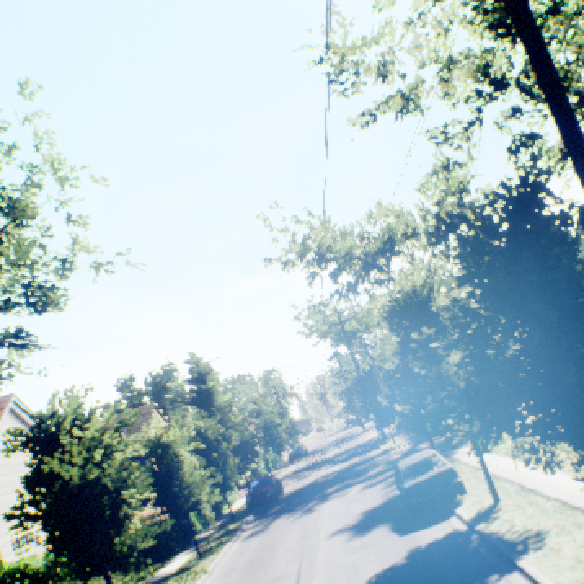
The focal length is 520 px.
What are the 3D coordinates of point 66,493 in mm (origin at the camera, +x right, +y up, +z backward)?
(-5832, -5323, -13826)

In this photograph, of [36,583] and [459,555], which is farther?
[36,583]

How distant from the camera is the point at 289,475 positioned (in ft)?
150

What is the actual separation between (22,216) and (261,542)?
15427 millimetres

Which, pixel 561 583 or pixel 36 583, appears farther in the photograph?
pixel 36 583

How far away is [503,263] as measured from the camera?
6884mm

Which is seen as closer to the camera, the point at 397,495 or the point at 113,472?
the point at 113,472

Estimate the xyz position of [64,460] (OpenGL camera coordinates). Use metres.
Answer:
(-6.30, -4.81, -14.97)

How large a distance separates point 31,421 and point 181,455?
73.2ft

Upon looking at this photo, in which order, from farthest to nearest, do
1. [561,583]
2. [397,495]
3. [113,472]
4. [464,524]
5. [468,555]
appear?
[397,495]
[113,472]
[464,524]
[468,555]
[561,583]

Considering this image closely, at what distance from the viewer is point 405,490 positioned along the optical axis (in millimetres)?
15237

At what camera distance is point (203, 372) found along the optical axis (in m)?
53.9

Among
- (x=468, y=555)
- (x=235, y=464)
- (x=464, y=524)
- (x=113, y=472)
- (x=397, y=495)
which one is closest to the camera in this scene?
(x=468, y=555)

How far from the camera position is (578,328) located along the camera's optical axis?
6.86m

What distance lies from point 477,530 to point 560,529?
2.46 metres

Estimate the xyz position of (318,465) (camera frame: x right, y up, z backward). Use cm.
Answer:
(249, -1554, -4487)

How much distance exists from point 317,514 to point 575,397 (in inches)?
707

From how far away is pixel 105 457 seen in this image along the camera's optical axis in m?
14.9

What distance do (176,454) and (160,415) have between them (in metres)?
46.6

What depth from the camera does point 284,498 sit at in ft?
104

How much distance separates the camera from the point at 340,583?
12117mm

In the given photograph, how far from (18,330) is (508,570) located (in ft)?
52.8

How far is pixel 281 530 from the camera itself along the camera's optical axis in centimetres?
2166
